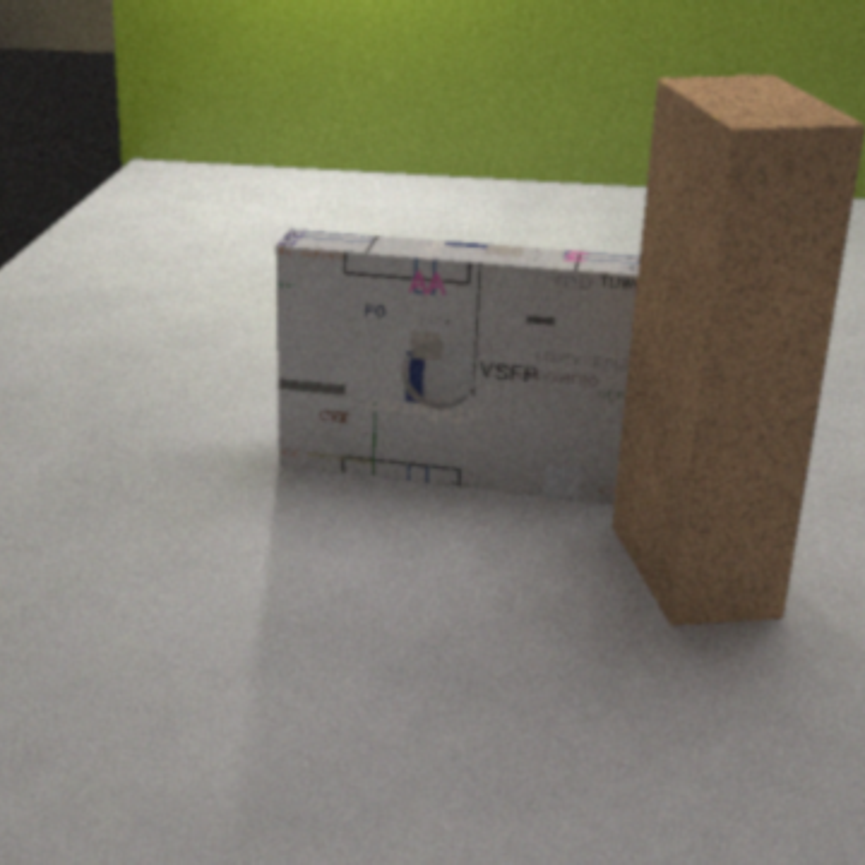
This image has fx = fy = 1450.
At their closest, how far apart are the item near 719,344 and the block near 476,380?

18 mm

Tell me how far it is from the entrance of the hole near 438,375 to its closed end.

9 mm

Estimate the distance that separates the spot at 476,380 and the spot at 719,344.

180 mm

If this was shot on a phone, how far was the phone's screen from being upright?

26 deg

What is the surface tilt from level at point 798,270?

90 deg

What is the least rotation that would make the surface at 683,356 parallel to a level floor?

90 deg

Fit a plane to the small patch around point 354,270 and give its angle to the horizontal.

90 deg

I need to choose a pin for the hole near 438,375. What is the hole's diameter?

40 mm

